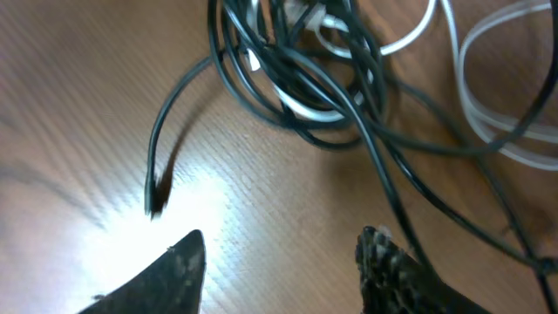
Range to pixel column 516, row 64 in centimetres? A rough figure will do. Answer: 18 cm
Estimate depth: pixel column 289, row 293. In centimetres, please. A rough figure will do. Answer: 19 cm
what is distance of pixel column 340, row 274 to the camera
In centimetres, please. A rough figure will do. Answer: 19 cm
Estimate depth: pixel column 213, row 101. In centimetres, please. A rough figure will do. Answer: 19 cm
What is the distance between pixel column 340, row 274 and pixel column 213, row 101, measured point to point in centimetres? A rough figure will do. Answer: 14 cm
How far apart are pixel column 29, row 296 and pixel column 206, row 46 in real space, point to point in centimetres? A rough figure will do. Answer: 22 cm
